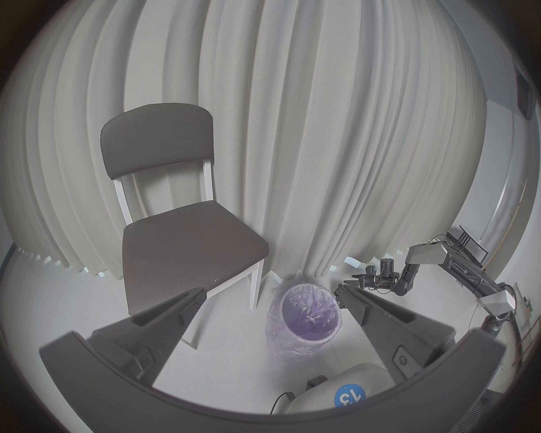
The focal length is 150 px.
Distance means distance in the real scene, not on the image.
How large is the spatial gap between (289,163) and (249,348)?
753mm

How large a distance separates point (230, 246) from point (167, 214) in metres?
0.286

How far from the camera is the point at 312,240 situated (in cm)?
74.0

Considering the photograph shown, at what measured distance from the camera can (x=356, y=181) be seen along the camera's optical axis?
50.1 cm

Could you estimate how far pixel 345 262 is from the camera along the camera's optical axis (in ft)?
3.339

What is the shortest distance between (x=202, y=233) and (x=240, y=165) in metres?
0.268

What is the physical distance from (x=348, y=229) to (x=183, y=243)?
2.198 ft

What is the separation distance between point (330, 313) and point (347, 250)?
0.483 meters

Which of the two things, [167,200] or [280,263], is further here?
[280,263]

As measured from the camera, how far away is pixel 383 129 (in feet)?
1.297

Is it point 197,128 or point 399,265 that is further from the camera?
point 399,265

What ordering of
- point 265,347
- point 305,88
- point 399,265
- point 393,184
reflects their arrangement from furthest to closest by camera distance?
point 399,265 → point 393,184 → point 265,347 → point 305,88

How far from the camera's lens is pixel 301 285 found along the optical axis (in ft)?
1.770

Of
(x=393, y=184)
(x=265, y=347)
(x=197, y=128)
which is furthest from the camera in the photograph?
(x=393, y=184)

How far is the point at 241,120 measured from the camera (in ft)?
1.344

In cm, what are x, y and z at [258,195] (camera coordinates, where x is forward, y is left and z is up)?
(49.1, 3.6, 7.4)

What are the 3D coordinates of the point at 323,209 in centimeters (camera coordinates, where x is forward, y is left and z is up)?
(64.3, -24.5, 3.4)

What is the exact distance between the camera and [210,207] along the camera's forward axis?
54.8 cm

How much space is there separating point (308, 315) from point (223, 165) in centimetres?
67.9

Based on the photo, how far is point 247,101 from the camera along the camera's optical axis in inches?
15.24

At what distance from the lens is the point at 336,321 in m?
0.423

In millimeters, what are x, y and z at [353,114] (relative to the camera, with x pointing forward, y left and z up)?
(380, -279, 340)
